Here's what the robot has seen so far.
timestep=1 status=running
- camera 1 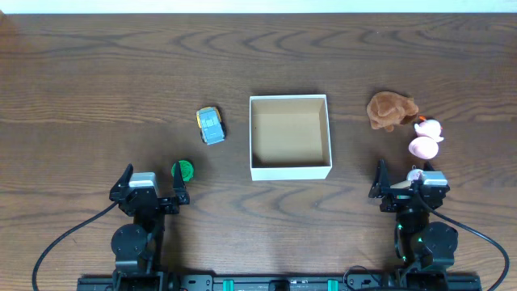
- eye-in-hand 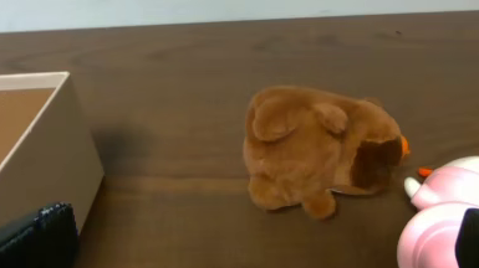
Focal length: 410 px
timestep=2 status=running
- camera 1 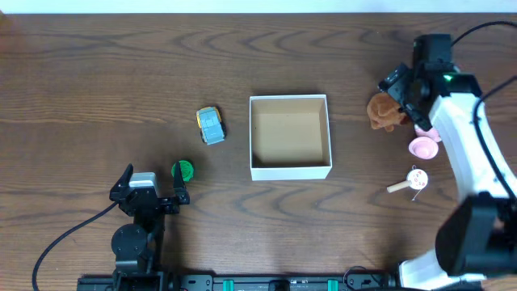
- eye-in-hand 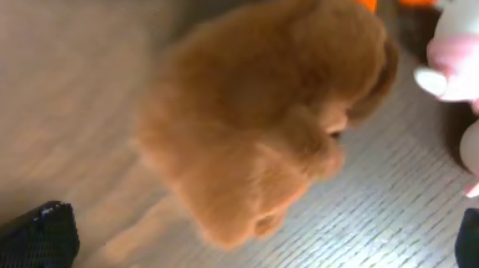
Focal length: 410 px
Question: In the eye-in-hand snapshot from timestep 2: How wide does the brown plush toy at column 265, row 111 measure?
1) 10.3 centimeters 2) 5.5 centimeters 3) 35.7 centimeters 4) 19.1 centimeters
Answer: 1

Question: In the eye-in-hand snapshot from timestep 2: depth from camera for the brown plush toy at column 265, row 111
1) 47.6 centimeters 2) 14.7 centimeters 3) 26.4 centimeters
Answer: 2

